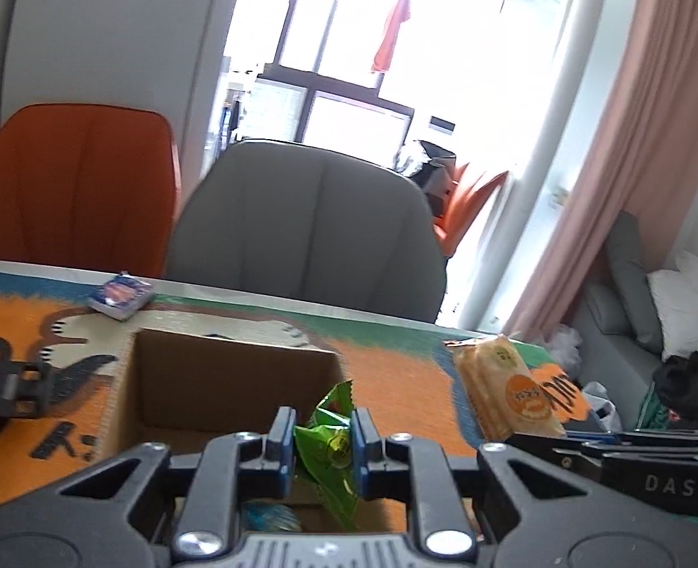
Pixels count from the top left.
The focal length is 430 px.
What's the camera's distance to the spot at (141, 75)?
It's about 74.0 cm away.
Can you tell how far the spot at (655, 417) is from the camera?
Somewhere near 136.0 cm.
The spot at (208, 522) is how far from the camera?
Estimated at 6.1 cm.
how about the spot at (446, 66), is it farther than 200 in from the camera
No
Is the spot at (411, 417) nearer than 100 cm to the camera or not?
Yes
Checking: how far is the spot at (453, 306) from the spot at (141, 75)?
185.7 cm
